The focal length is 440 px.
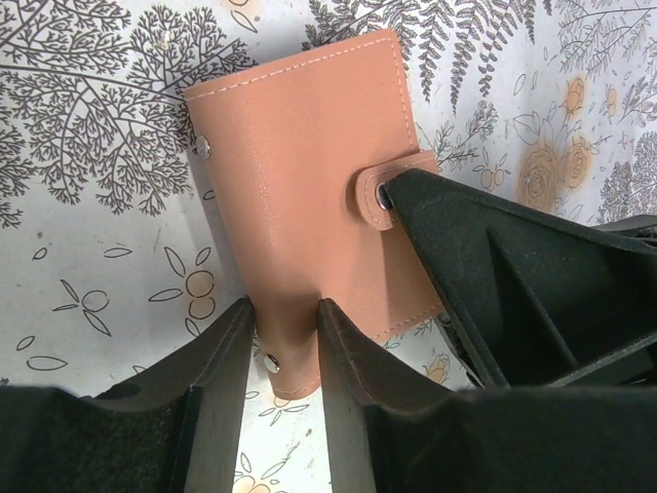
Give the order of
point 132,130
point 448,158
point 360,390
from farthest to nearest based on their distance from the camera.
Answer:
point 448,158 > point 132,130 > point 360,390

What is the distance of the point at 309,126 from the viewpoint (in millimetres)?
130

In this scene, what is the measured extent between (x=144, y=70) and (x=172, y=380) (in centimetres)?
8.6

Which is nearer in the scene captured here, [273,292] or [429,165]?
[273,292]

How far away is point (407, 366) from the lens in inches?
3.54

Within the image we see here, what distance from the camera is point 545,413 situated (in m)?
0.03

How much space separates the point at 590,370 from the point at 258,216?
0.359 feet

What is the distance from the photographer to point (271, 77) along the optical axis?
12.0cm

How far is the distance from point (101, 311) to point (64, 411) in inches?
3.98

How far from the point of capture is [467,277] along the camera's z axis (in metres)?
0.15

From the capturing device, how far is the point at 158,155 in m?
0.12

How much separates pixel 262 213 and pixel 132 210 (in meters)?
0.04

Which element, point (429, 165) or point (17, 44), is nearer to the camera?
point (17, 44)

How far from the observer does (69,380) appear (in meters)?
0.12

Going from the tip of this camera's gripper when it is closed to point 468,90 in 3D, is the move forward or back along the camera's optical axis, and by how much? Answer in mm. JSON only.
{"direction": "forward", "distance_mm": 54}

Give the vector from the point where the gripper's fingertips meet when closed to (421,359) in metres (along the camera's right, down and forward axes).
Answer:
(0.059, 0.034, 0.067)

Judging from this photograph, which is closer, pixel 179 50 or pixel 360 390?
pixel 360 390

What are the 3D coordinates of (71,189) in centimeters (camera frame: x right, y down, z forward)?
(-6.8, -1.5, 11.1)

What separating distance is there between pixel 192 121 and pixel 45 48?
39 millimetres

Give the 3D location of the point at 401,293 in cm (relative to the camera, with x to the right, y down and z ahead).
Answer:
(2.7, 1.7, 16.7)

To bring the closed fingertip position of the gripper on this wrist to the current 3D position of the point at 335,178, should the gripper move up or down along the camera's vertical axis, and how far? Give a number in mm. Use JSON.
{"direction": "up", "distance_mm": 42}

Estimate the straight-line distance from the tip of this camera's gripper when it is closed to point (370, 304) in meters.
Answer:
0.03

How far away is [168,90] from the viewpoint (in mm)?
123

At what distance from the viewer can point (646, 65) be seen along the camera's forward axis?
30.7 cm

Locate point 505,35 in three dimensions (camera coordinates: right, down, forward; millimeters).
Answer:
(81, -98, 211)

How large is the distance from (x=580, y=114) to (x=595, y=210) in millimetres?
68

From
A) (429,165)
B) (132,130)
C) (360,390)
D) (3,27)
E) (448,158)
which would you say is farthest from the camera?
(448,158)
